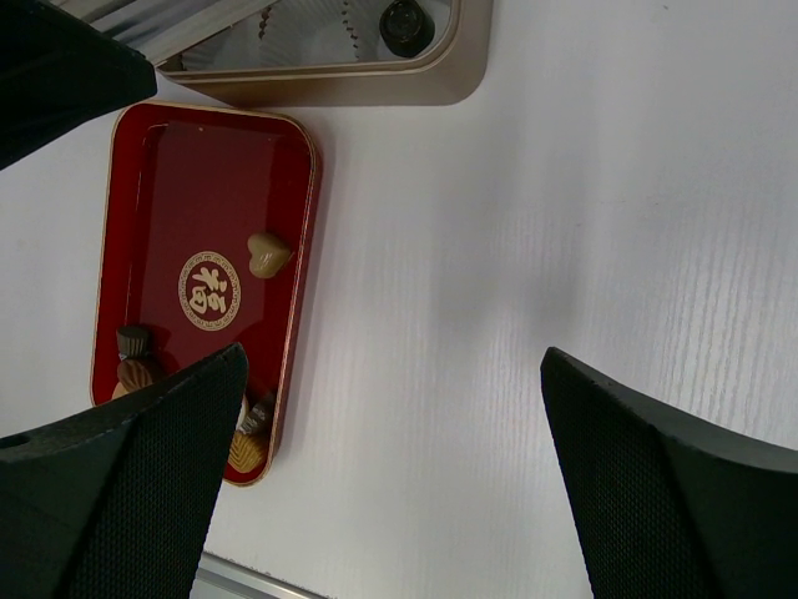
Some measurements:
### Viewing the camera frame through a mirror by mistake, on which side of the gripper would the gold emblem seem to be, left or right?
(A) left
(B) right
(B) right

### Does the left side of the frame lie nearer to the red tray at x=203, y=177 than the right side does?
(A) no
(B) yes
(B) yes

### Suppose the gripper grabbed at its current spot and missed the gold emblem; from the camera's view, was the gold emblem to the left or right of the miss?
(A) left
(B) right
(A) left

